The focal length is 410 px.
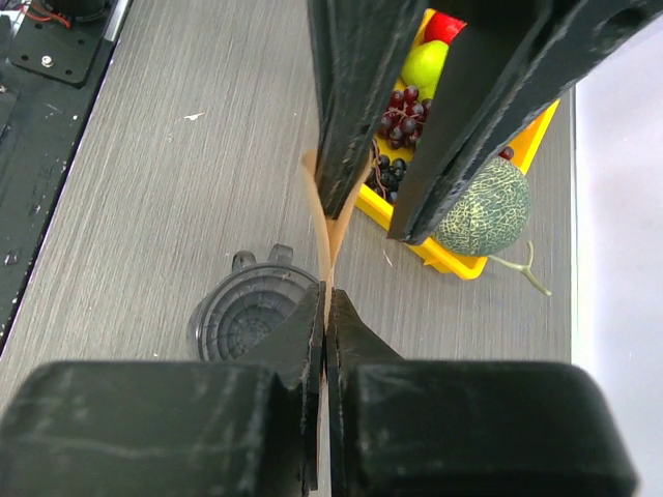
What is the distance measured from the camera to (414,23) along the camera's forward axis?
90 millimetres

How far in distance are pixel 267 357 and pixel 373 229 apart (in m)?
0.453

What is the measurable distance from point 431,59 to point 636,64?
1.276ft

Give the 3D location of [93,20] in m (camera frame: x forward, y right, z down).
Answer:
(0.444, -0.265, -0.252)

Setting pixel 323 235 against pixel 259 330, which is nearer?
pixel 323 235

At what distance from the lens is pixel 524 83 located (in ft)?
0.319

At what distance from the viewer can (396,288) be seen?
1.715 feet

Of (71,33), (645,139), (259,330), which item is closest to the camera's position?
(259,330)

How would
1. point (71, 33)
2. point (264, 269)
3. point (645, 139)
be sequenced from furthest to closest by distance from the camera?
point (645, 139), point (71, 33), point (264, 269)

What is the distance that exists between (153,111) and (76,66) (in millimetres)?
86

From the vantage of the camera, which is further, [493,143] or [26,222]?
[26,222]

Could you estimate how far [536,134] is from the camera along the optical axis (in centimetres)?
58.6

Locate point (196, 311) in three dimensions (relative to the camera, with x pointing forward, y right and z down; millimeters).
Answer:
(412, -139, 64)

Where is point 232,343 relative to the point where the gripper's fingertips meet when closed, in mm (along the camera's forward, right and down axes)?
(171, -77, 57)

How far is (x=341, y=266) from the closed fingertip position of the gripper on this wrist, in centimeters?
35.2

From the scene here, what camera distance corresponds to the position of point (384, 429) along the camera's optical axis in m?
0.032

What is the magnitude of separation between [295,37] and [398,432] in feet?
1.963

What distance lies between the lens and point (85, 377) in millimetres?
34

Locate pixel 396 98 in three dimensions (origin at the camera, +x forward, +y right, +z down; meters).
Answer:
(0.532, 0.083, -0.196)

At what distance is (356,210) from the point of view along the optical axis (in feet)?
1.726

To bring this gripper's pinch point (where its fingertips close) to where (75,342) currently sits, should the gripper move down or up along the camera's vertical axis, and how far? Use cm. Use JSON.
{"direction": "down", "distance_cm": 7.2}

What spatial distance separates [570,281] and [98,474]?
729 mm

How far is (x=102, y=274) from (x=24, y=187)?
4.43 inches

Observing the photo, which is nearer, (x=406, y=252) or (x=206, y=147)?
(x=206, y=147)

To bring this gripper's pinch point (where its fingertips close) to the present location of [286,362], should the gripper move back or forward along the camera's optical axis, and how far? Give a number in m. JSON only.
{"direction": "back", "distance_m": 0.070}

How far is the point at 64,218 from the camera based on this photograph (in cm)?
40.4

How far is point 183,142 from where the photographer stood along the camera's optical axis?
463 millimetres
